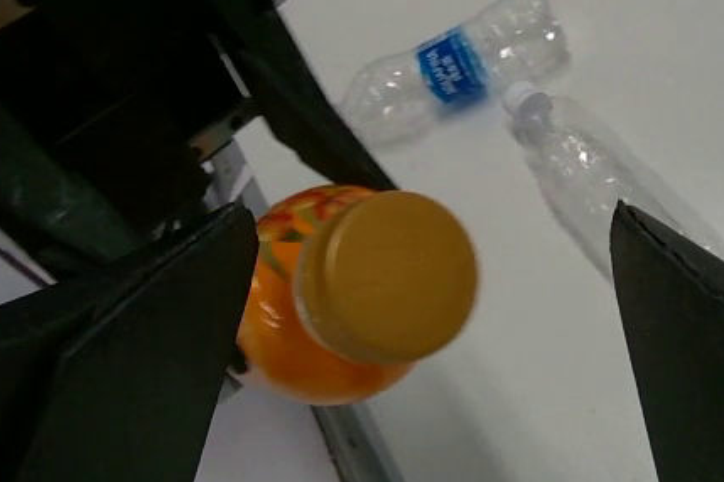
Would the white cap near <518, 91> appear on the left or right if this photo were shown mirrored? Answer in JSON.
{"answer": "left"}
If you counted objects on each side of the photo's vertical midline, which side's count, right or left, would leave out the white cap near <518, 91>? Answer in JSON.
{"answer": "left"}
